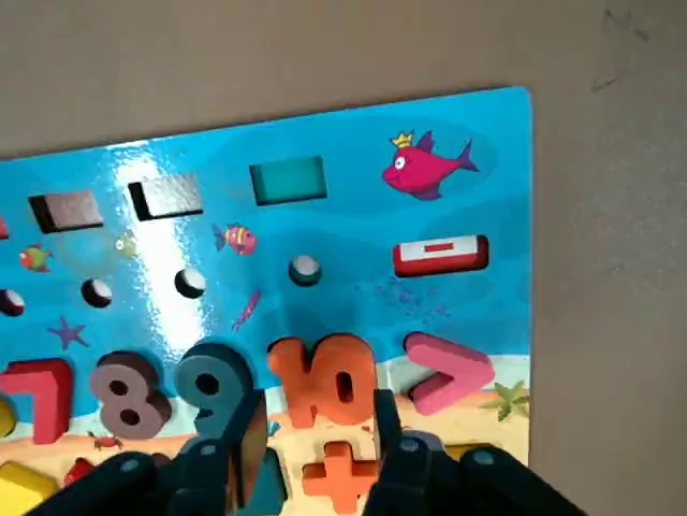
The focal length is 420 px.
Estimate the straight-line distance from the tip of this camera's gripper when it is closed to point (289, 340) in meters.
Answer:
0.03

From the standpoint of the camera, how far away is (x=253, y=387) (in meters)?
0.18

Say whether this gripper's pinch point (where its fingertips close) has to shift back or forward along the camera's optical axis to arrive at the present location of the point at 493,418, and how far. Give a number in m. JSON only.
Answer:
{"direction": "forward", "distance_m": 0.019}

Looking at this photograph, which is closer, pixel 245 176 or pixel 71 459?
pixel 245 176

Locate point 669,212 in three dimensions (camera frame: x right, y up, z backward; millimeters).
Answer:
(114, 17, -144)

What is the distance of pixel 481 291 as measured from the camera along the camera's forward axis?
155 mm

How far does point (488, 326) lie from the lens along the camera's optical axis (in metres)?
0.16

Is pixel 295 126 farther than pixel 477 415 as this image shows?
No

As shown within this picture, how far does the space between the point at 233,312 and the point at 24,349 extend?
0.10m

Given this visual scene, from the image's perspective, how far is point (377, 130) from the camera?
0.14 m

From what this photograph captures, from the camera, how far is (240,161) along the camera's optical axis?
0.14 metres

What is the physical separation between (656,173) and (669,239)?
2.5 centimetres

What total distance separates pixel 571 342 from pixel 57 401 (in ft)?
0.71

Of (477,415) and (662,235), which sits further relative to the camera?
(477,415)

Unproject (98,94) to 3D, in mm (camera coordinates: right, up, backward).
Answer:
(-86, 58, -143)

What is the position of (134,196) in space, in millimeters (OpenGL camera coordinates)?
(-77, 23, -151)

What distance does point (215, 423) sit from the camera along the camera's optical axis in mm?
176

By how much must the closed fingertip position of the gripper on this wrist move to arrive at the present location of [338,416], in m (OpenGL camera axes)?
(0.006, -0.009, -0.013)

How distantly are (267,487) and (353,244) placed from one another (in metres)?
0.12

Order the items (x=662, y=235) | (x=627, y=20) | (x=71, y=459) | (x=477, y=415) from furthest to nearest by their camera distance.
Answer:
(x=71, y=459) → (x=477, y=415) → (x=662, y=235) → (x=627, y=20)

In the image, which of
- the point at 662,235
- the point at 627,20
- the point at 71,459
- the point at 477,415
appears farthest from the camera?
the point at 71,459

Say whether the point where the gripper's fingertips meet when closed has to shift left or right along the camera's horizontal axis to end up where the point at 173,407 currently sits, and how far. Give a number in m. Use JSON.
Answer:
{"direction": "left", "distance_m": 0.067}

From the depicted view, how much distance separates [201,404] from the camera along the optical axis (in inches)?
6.75

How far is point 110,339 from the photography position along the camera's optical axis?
6.76 inches

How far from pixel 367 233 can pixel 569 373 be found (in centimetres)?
10.2

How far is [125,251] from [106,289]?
22 mm

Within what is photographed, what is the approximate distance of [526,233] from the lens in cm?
14.7
